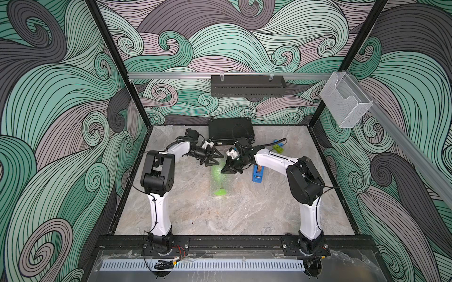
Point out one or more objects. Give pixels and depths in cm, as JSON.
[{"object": "black case", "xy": [231, 133], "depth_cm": 81.8}]
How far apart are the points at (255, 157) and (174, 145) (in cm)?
32.9
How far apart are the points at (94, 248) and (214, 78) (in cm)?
99.5
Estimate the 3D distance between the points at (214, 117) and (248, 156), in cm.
58.4
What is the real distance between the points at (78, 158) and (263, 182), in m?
0.860
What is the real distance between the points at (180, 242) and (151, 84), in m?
0.876
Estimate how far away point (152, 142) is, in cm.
114.6
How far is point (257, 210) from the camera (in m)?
0.858
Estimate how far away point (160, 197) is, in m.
0.570
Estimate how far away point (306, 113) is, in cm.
121.5
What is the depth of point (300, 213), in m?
0.616
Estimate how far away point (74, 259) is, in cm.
64.9
